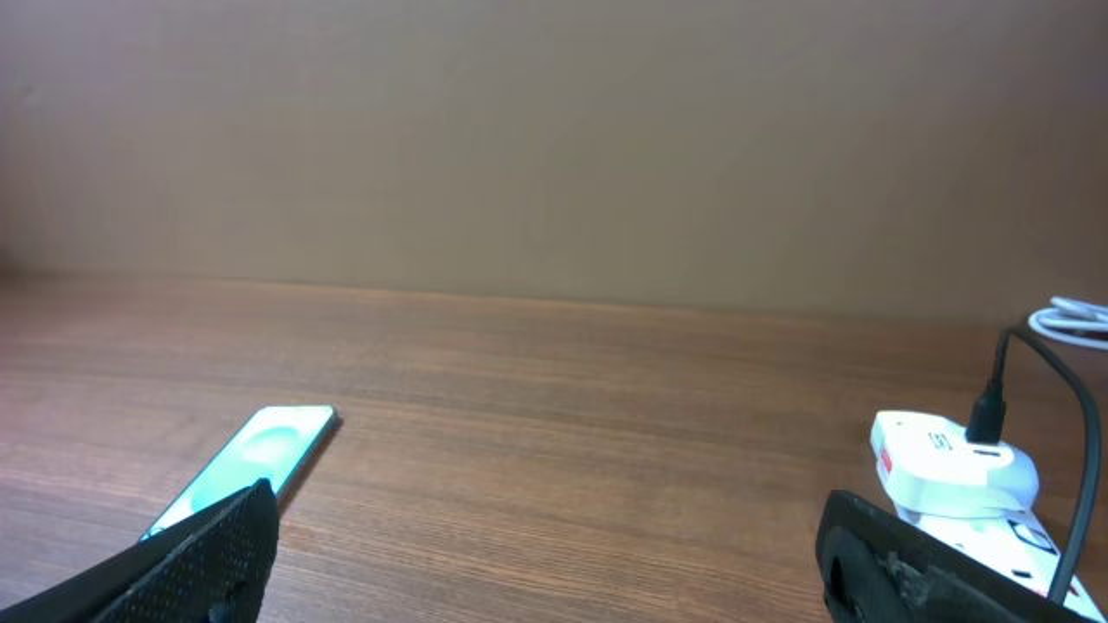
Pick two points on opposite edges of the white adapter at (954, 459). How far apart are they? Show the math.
Actual span ~ 5.3 cm
Edge pixels: (945, 517), (960, 426)
Span in the image = sqrt((960 - 945)**2 + (517 - 426)**2) = 92 px
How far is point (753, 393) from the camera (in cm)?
46.0
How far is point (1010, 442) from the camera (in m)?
0.393
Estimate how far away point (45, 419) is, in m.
0.468
